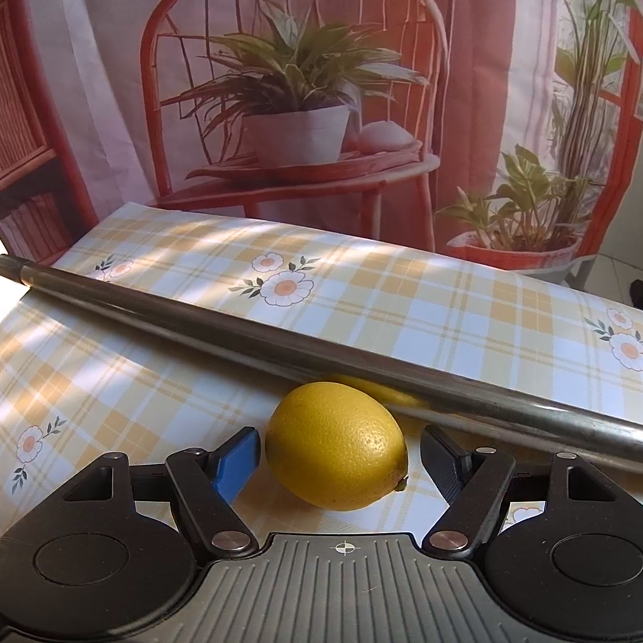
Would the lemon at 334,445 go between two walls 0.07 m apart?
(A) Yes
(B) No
A
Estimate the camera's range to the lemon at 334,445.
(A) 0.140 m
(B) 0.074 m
A
